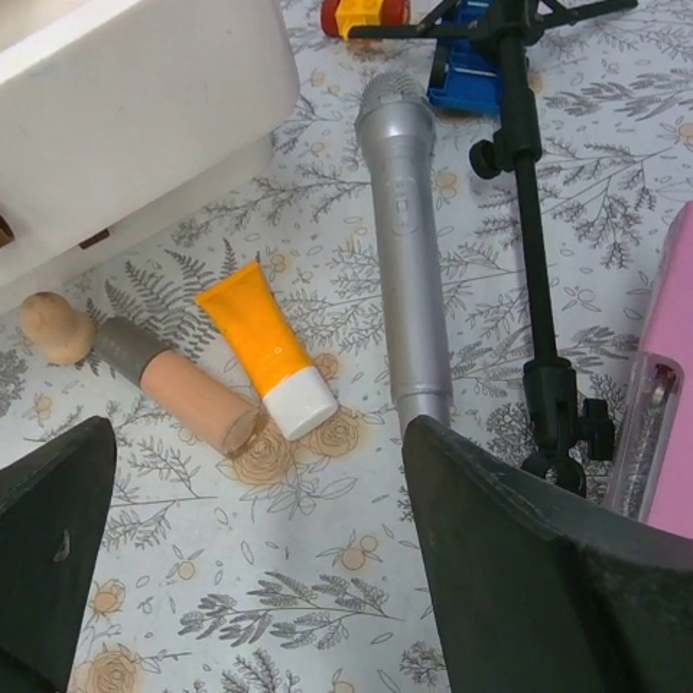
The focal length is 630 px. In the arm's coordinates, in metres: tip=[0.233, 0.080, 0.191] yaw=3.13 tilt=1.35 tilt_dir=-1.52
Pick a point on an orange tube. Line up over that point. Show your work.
Orange tube: pixel (262, 340)
Going straight down, the gripper lands at: (370, 552)
Gap right in the image ≈ -0.049 m
Gap up in the image ≈ 0.117 m
Image right, in the arm's axes = (cos(yaw), sin(yaw)) = (cos(3.13), sin(3.13)) = (-1.000, 0.012)
Image up, in the arm's axes = (-sin(yaw), cos(yaw)) = (-0.012, -1.000)
Move = gap right × image right + gap up × image up = -0.049 × (-1.000, 0.012) + 0.117 × (-0.012, -1.000) = (0.048, -0.118) m
Target = tip + move = (0.233, 0.080) + (0.048, -0.118) = (0.281, -0.038) m
Length of the move = √(0.048² + (-0.118)²) = 0.127 m
Already lined up (within 0.02 m)? 0.127 ≥ 0.02, so no
